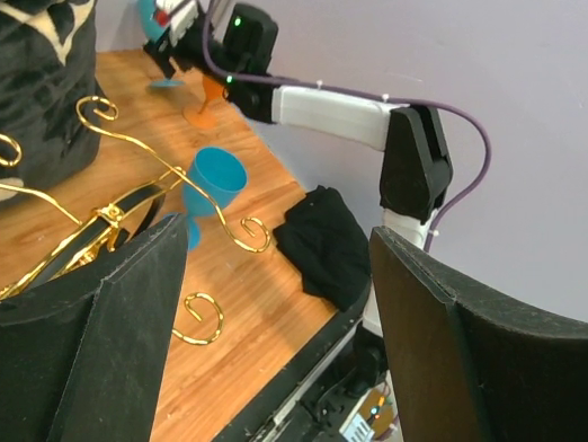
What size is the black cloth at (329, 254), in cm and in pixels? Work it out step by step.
Actual size ≈ 21.7 cm
Edges: (297, 203), (356, 298)
Size in pixels = sqrt((356 - 297)^2 + (298 - 203)^2) = 112 px
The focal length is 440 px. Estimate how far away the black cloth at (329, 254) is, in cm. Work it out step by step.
Depth = focal length * actual size / size in pixels = 440 * 21.7 / 112 = 85.2 cm
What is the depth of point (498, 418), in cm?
6.5
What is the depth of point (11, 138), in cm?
47.0
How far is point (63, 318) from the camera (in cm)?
6.7
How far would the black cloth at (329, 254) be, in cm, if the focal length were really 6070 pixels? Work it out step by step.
Depth = focal length * actual size / size in pixels = 6070 * 21.7 / 112 = 1176.1 cm
